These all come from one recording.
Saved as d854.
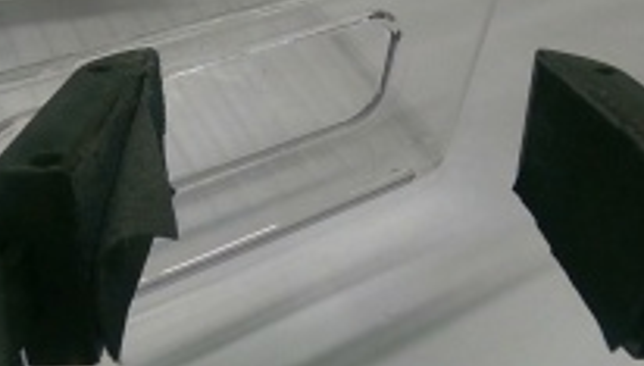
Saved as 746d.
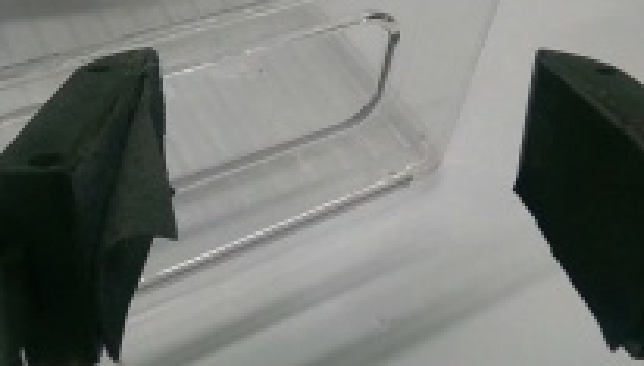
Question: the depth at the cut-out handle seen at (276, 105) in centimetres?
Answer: 21.2 cm.

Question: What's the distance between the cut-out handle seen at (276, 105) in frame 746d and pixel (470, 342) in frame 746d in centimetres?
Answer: 9.2 cm.

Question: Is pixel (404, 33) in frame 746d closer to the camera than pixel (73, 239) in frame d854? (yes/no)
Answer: No.

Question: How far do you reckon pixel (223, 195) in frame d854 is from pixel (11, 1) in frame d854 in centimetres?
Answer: 11.7 cm.

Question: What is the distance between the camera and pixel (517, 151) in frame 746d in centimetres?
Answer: 21.3 cm.

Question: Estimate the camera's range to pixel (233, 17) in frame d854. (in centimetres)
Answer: 12.4 cm.

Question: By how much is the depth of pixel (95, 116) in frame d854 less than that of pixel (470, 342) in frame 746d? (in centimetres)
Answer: 8.6 cm.

